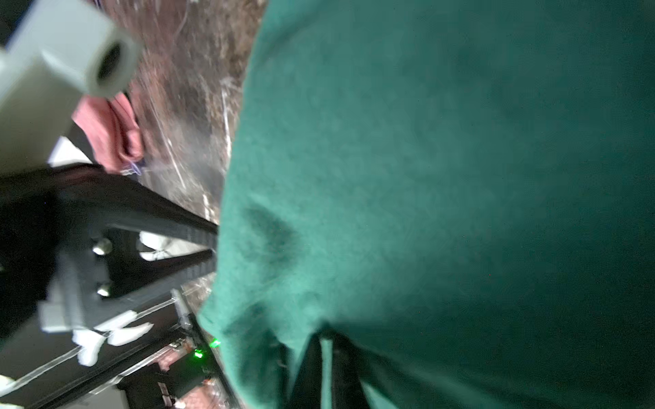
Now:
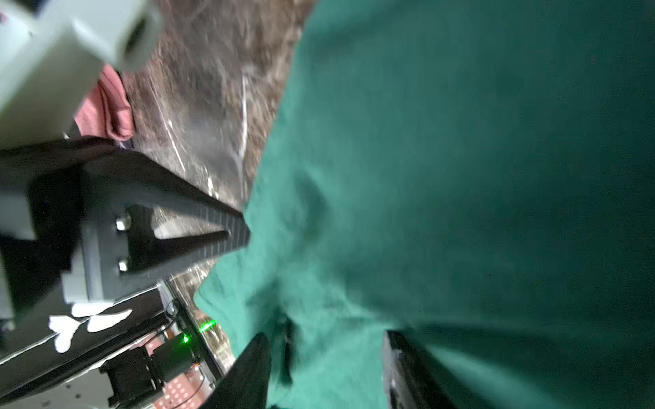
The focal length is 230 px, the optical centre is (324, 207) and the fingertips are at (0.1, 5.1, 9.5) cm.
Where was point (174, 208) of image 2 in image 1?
[155, 229]
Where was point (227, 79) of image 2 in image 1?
[209, 93]
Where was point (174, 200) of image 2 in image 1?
[154, 222]
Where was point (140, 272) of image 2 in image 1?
[122, 297]
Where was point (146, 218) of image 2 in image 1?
[129, 240]
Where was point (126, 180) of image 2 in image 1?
[102, 205]
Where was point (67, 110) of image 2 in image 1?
[49, 139]
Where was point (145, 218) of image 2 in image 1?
[129, 241]
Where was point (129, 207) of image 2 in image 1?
[107, 231]
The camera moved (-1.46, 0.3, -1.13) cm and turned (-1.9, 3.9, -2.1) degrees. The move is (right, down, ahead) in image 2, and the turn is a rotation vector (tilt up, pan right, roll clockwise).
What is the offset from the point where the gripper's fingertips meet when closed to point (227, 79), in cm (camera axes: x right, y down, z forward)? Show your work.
In image 1: (209, 93)
Lens distortion: small
Corrected for the turn = (209, 93) rotated by (1.9, -3.9, 2.1) degrees = (191, 74)
Parallax in x = 191 - 227 = -36 px
Pixels from centre = 191 - 324 = -133 px
Depth = (focal length * move right - pixels from centre * move ahead) / parallax = (230 * (-1.46) - (-133) * (-1.13)) / (-36) = (-335.8 - 150.29) / (-36) = -486.09 / (-36) = 13.5 cm
Right of the camera ≈ -5.7 cm
Down from the camera ≈ -7.1 cm
From the fingertips = (right, down, depth) - fingertips = (-5.7, -7.1, 13.5) - (0.1, 5.1, 9.5) = (-5.8, -12.2, 4.0) cm
Between the fingers? no
